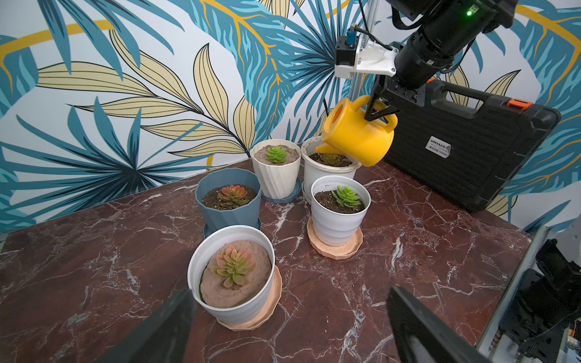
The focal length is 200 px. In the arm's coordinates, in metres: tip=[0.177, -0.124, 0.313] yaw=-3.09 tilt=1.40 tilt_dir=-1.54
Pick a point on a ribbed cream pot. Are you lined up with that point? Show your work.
Ribbed cream pot: pixel (276, 175)
Spot straight below the gripper: below the picture
Gap right in the picture: about -0.018 m
Gap up in the picture: about 0.378 m
Picture right, in the arm's axes = (cos(yaw), sin(yaw)) = (cos(-3.09), sin(-3.09)) = (-0.999, -0.052)
Picture up, in the arm's axes = (-sin(yaw), cos(yaw)) = (0.052, -0.999)
Move = gap right * picture right + gap up * picture up = -0.018 * (-0.999, -0.052) + 0.378 * (0.052, -0.999) = (0.038, -0.377) m
New position = tip + move = (0.177, -0.124) + (0.038, -0.377) = (0.215, -0.501) m
Distance to move = sqrt(0.038^2 + (-0.377)^2) = 0.379 m
Lined up (within 0.02 m)? 0.379 >= 0.02, so no
